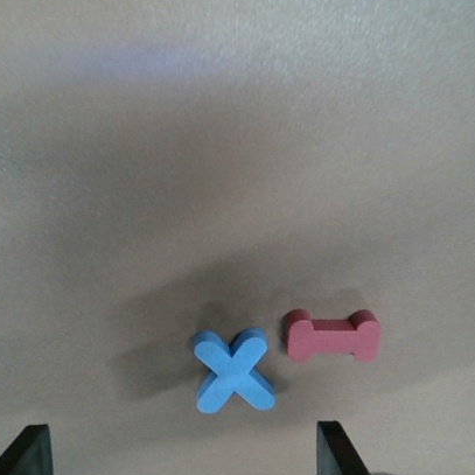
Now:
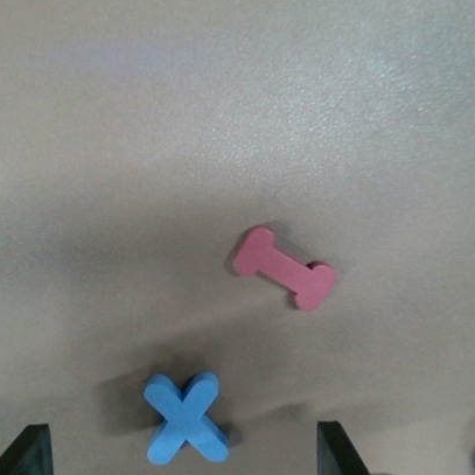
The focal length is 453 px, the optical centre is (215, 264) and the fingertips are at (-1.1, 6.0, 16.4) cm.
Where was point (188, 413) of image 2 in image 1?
[237, 367]
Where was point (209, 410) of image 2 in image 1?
[257, 364]
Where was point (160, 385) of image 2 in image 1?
[209, 342]
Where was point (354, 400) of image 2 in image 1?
[394, 350]
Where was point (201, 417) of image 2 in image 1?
[249, 371]
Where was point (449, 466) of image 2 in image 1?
out of view
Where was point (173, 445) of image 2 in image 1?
[222, 396]
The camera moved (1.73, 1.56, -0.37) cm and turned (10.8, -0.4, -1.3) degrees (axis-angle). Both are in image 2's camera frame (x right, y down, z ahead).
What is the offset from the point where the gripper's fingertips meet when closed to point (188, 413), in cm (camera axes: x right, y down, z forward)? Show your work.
Same point in image 1: (237, 367)
Lens distortion: small
Corrected for the turn = (237, 367) rotated by (-10.8, 0.4, 1.3) degrees = (238, 463)
Parallax in x = 238 - 188 = 50 px
Pixels from centre = 238 - 215 = 23 px
Depth = (focal length * move right - pixels from centre * move ahead) / parallax = (453 * 1.73 - 23 * (-0.37)) / 50 = (783.69 - (-8.51)) / 50 = 792.2 / 50 = 15.8 cm
Right of the camera = (x - centre x) * depth / focal length = (188 - 215) * 15.8 / 453 = -0.9 cm
Down from the camera = (y - centre y) * depth / focal length = (413 - 264) * 15.8 / 453 = 5.2 cm
Offset = (right, down, depth) - fingertips = (-0.9, 5.2, 15.8) - (-1.1, 6.0, 16.4) = (0.2, -0.8, -0.6) cm
Between the fingers? yes
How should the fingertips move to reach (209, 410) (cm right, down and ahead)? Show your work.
Same point in image 1: (257, 364)
Lens distortion: small
Corrected for the turn = (257, 364) rotated by (-10.8, 0.4, 1.3) degrees = (260, 460)
Parallax in x = 260 - 209 = 51 px
Pixels from centre = 260 - 215 = 45 px
Depth = (focal length * move right - pixels from centre * move ahead) / parallax = (453 * 1.73 - 45 * (-0.37)) / 51 = (783.69 - (-16.65)) / 51 = 800.34 / 51 = 15.7 cm
Right of the camera = (x - centre x) * depth / focal length = (209 - 215) * 15.7 / 453 = -0.2 cm
Down from the camera = (y - centre y) * depth / focal length = (410 - 264) * 15.7 / 453 = 5.1 cm
Offset = (right, down, depth) - fingertips = (-0.2, 5.1, 15.7) - (-1.1, 6.0, 16.4) = (0.9, -0.9, -0.7) cm
Between the fingers? yes
